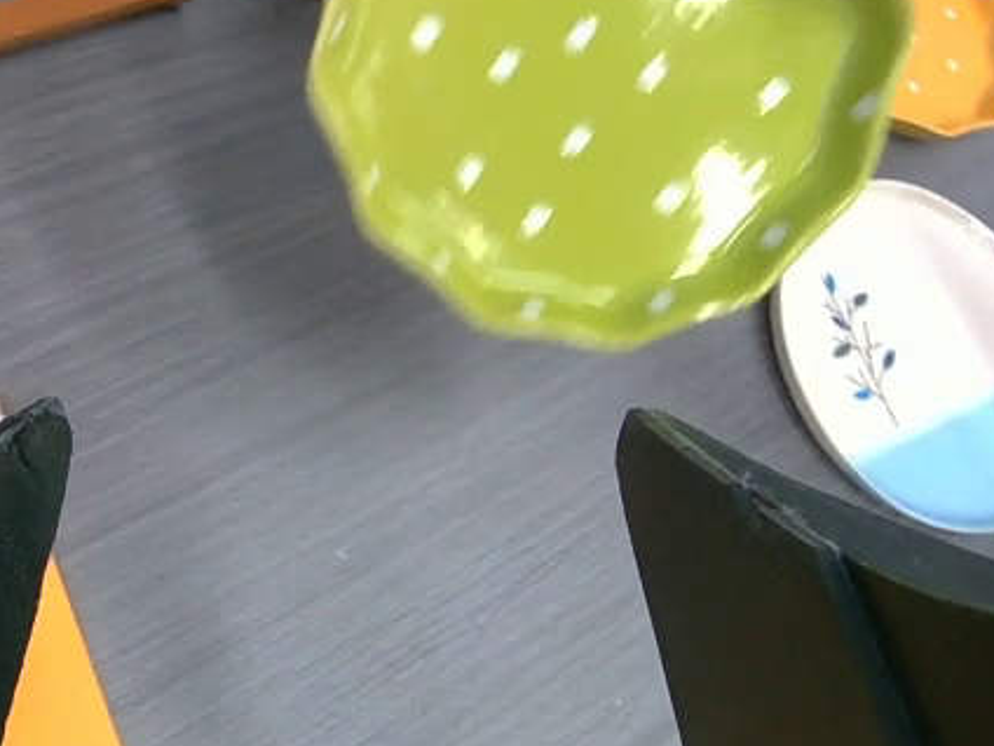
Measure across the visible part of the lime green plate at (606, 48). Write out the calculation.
Actual size: about 19.0 cm
Edges: (315, 44), (908, 44)
Size in the image = 908 - 315 = 593 px
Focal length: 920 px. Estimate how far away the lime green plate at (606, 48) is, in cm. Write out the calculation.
Depth = focal length * actual size / size in the image = 920 * 19.0 / 593 = 29.5 cm
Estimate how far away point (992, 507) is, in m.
0.499
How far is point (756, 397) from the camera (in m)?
0.489
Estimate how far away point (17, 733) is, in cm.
33.9
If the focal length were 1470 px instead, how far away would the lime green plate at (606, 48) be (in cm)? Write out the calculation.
Depth = focal length * actual size / size in the image = 1470 * 19.0 / 593 = 47.1 cm
